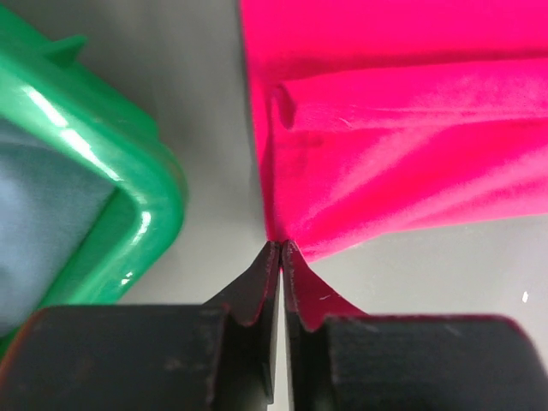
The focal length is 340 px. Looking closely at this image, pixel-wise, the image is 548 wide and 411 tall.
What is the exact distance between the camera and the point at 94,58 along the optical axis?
4.52 inches

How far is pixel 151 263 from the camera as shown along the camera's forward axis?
0.089 metres

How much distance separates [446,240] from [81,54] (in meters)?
0.192

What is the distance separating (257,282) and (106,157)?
0.165 ft

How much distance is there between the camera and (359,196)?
0.511 feet

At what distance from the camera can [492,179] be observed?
0.160 metres

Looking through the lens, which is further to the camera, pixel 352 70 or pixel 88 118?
pixel 352 70

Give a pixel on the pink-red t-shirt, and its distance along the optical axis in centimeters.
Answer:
(402, 128), 14.0 centimeters

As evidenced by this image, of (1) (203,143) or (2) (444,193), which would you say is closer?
(1) (203,143)

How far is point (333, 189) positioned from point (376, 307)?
3.91 inches

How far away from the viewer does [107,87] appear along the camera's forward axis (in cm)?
11.5

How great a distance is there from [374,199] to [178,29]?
0.353 ft

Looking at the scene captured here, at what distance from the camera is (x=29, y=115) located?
65 millimetres

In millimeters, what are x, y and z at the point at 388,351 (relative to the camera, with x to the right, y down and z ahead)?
(10, 14, 31)

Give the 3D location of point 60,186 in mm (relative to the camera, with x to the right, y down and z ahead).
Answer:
(-73, -7, 111)

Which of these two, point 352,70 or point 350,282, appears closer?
point 352,70

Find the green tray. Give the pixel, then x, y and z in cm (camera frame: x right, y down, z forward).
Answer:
[145,171], at (-3.0, -0.8, 7.5)

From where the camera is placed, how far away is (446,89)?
13.1cm

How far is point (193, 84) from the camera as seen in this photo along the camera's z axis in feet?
0.408
